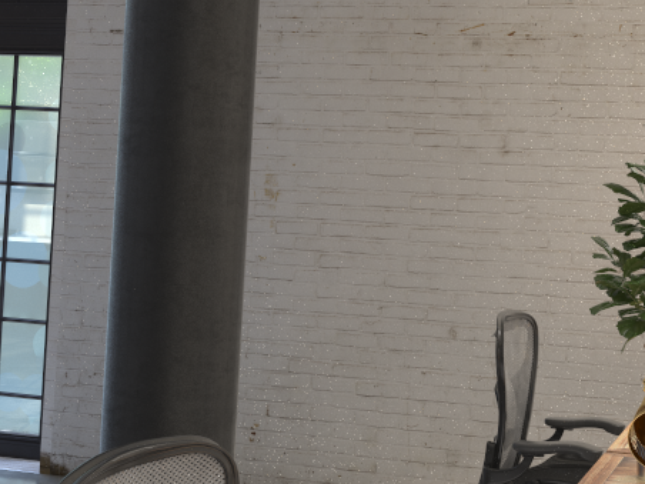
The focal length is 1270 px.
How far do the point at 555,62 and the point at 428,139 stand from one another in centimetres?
72

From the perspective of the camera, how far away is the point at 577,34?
18.9 feet

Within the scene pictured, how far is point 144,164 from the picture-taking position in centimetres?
499

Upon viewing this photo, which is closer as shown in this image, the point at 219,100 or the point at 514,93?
the point at 219,100

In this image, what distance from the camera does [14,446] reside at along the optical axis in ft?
23.6

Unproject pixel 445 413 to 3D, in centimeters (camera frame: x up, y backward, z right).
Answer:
(-81, -604, 59)

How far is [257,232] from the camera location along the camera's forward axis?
20.9 ft

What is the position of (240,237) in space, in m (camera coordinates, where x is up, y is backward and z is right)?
(0.02, -5.13, -0.32)

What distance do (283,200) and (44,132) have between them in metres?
1.63

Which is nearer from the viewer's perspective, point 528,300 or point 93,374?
point 528,300

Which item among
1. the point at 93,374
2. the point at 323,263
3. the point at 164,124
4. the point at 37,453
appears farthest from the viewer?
the point at 37,453

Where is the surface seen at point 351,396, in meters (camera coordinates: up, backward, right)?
(-0.74, -6.21, 0.15)

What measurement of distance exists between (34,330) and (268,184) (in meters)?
1.74

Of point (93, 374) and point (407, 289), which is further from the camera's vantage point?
point (93, 374)

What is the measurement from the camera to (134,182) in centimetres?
501

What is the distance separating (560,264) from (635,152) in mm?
631

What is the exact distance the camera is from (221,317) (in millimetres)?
5063

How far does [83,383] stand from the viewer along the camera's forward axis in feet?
22.1

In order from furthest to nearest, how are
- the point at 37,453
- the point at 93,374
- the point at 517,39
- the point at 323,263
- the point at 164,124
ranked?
the point at 37,453 → the point at 93,374 → the point at 323,263 → the point at 517,39 → the point at 164,124

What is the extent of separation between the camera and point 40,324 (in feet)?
23.7

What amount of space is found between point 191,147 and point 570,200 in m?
1.86

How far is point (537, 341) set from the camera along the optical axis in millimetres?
4795

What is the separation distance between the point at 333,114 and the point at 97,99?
1302 millimetres
